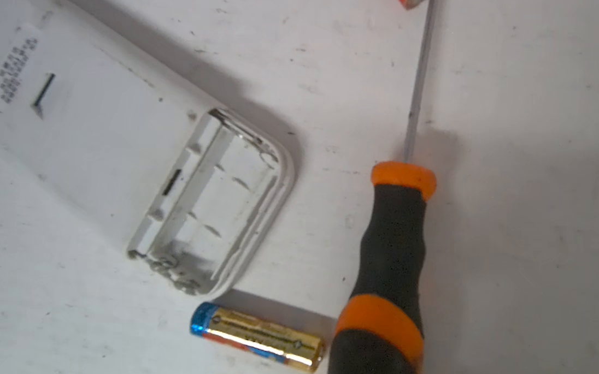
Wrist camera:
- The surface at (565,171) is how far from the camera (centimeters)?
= 9.7
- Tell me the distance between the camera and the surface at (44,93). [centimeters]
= 14.2
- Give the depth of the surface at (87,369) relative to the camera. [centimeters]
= 14.8
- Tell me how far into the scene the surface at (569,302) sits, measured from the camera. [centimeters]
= 9.4
